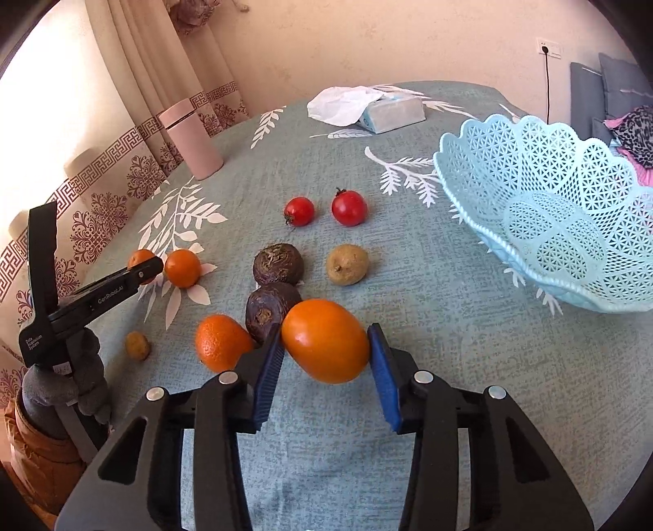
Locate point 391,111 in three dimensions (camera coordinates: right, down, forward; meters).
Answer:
(0.095, -0.218, 0.293)

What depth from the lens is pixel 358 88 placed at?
0.311m

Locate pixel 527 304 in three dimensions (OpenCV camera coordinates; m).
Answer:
(0.126, 0.023, 0.116)

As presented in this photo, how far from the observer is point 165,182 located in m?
0.479

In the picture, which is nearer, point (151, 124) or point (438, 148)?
point (438, 148)

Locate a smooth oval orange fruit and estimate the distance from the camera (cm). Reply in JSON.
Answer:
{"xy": [325, 341], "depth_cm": 10.2}

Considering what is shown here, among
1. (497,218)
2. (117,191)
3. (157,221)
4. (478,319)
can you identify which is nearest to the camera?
(478,319)

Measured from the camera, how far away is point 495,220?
15.9 cm

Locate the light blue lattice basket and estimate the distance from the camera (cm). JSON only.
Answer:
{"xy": [469, 180], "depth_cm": 16.4}

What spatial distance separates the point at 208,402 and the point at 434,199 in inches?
8.47

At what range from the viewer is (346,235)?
0.672 ft

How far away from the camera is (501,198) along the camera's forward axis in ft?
0.558

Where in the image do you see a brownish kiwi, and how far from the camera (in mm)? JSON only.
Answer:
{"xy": [347, 265], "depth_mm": 157}

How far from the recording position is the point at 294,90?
90.6cm

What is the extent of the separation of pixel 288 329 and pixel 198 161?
42.9cm

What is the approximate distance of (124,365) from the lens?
6.94 inches

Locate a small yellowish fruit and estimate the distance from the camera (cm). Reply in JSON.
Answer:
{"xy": [138, 345], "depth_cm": 16.6}

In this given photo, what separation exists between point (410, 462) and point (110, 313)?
35.9cm

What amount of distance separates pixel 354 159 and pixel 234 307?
0.701 feet

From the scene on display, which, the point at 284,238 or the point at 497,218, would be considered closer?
the point at 497,218

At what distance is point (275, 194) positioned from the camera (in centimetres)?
28.3
